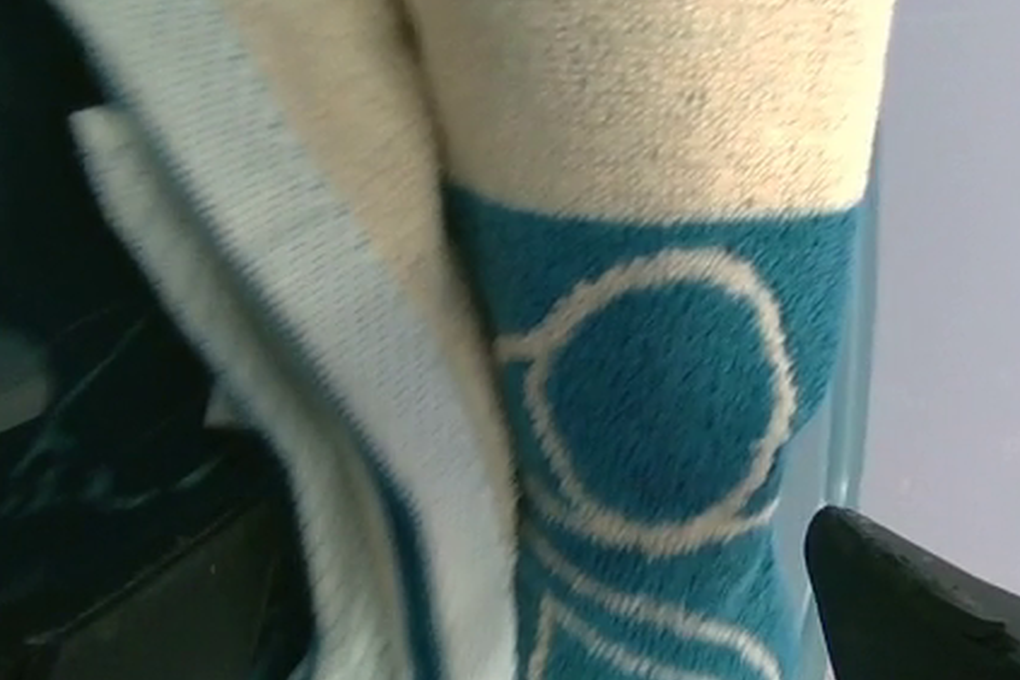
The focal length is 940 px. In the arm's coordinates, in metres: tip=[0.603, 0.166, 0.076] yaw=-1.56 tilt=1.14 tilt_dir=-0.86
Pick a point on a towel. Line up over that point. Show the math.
Towel: pixel (652, 3)
Spot straight below the gripper: (500, 522)
Offset right in the image ≈ 0.001 m
Offset up in the image ≈ 0.077 m
Image right, in the arm's axes = (cos(yaw), sin(yaw)) = (cos(-1.56), sin(-1.56)) = (0.011, -1.000)
Image up, in the arm's axes = (-sin(yaw), cos(yaw)) = (1.000, 0.011)
Move = offset right × image right + offset up × image up = 0.001 × (0.011, -1.000) + 0.077 × (1.000, 0.011) = (0.077, 0.000) m
Goal = tip + move = (0.603, 0.166) + (0.077, 0.000) = (0.680, 0.166) m
Length of the move = √(0.077² + 0.000²) = 0.077 m
Lined up already (within 0.02 m)? 0.077 ≥ 0.02, so no
